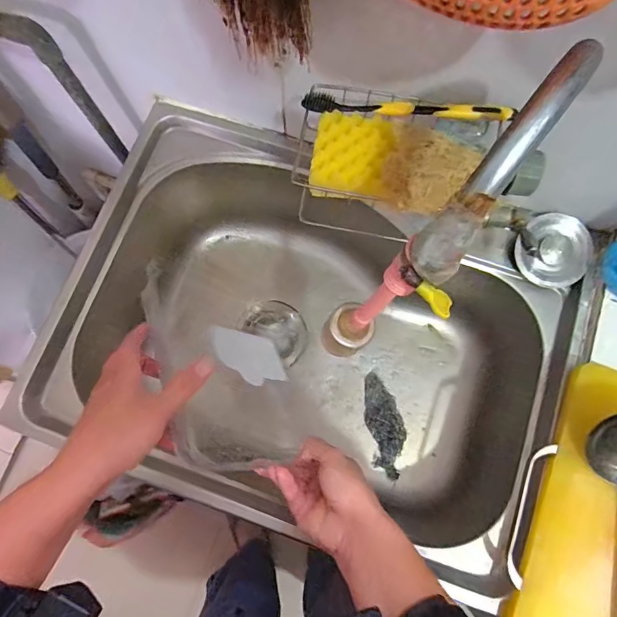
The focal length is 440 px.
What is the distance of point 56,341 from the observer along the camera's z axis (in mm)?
504

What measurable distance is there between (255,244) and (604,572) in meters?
0.588

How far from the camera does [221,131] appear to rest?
586 mm

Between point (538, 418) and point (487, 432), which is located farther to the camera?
point (487, 432)

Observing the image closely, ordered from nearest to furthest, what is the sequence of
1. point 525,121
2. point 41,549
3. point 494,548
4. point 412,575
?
point 525,121 → point 41,549 → point 412,575 → point 494,548

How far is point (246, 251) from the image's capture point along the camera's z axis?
28.21 inches

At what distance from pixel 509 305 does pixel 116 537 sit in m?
0.916

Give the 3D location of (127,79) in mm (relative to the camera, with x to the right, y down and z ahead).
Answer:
(-223, -283, 548)

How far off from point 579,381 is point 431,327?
25.0 centimetres

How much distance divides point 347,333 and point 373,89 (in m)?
0.220

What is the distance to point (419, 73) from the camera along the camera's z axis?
0.381 meters

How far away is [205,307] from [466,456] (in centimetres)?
44.6

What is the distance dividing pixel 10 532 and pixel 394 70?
1.465ft

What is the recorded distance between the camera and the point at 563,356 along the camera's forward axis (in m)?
0.498

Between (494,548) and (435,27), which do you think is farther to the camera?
(494,548)

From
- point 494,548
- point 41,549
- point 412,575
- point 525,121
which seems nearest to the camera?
point 525,121

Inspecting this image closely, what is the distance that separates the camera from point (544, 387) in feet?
1.645

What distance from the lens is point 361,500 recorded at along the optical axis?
1.227 feet

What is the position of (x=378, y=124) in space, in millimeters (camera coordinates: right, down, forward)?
(61, -159, 384)

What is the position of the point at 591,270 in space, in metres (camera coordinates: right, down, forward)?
(0.326, -0.044, 0.511)

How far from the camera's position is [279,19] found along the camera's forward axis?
0.330 metres

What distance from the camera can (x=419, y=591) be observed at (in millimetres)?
326

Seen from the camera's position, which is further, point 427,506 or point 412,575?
point 427,506
